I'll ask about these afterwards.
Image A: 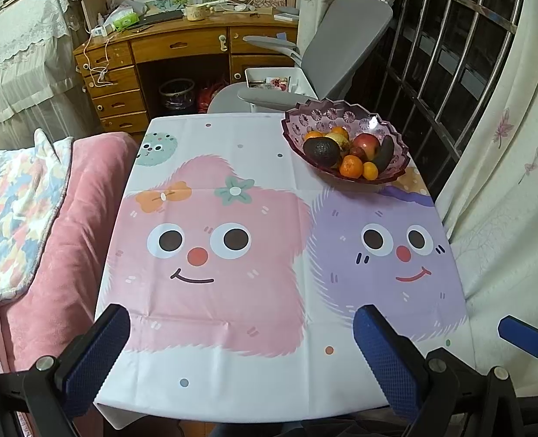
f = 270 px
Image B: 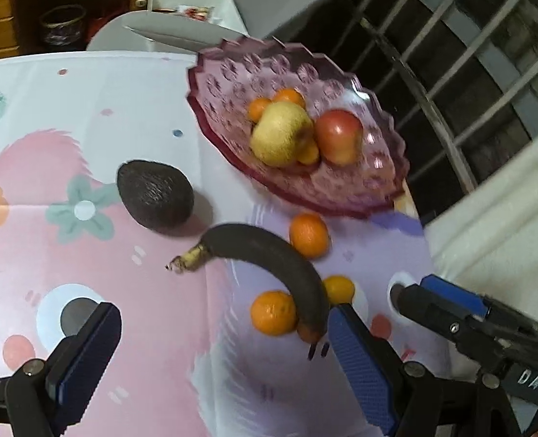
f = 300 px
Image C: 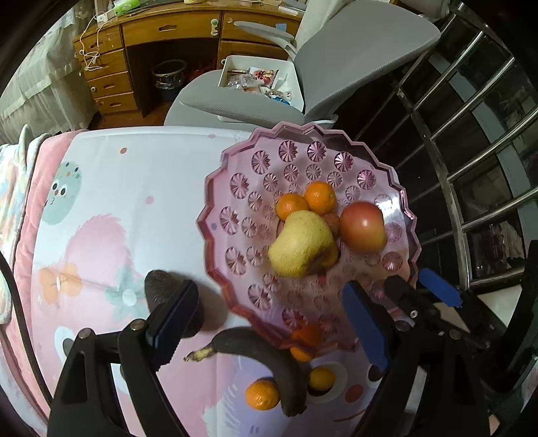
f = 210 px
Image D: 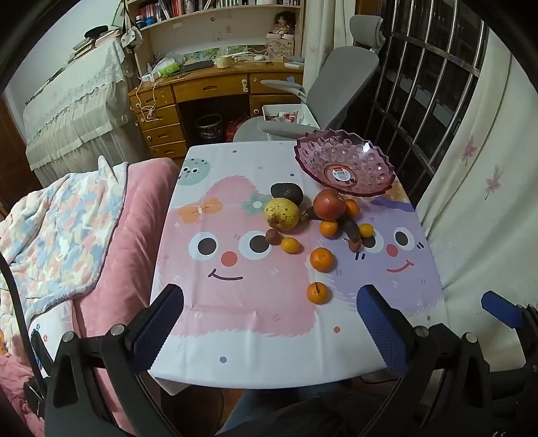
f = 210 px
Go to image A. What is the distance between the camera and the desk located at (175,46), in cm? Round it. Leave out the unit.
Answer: 106
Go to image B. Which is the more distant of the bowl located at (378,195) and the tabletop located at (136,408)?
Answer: bowl
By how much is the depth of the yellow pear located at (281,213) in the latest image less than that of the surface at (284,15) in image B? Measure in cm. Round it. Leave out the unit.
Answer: 9
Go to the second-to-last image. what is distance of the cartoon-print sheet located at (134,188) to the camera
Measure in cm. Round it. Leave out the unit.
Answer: 24
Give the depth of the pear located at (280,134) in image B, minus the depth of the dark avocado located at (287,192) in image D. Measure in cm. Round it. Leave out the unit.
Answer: -16
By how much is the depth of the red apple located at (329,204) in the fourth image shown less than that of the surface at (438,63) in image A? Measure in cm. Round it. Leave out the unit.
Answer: 18
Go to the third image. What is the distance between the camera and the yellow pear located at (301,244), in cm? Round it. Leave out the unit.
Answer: 19
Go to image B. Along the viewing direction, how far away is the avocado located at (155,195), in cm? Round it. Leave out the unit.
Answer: 22
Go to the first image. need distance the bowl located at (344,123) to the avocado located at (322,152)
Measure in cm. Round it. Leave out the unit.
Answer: 21
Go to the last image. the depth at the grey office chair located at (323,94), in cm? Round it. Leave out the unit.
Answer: 79
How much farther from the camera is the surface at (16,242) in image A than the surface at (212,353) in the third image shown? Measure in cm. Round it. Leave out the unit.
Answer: 32
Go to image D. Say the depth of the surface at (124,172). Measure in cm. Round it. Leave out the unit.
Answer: 75
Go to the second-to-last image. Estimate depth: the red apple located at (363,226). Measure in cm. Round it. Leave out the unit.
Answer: 22
